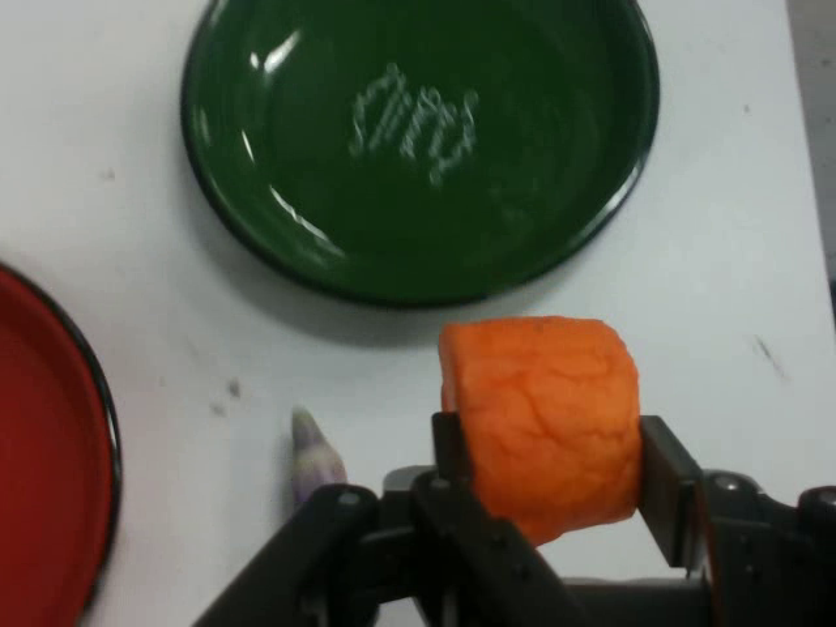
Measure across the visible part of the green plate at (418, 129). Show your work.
True size: about 20.9 cm
Opposite edges: (188, 153), (647, 153)
Size in the image = 647 - 188 = 459 px
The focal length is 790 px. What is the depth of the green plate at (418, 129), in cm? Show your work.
Distance from the camera = focal length * true size / size in the image = 790 * 20.9 / 459 = 36.0 cm
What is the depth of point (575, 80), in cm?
39.8
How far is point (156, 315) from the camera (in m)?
0.379
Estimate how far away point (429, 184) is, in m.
0.388
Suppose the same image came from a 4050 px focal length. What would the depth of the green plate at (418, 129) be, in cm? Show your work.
Distance from the camera = focal length * true size / size in the image = 4050 * 20.9 / 459 = 184.4 cm
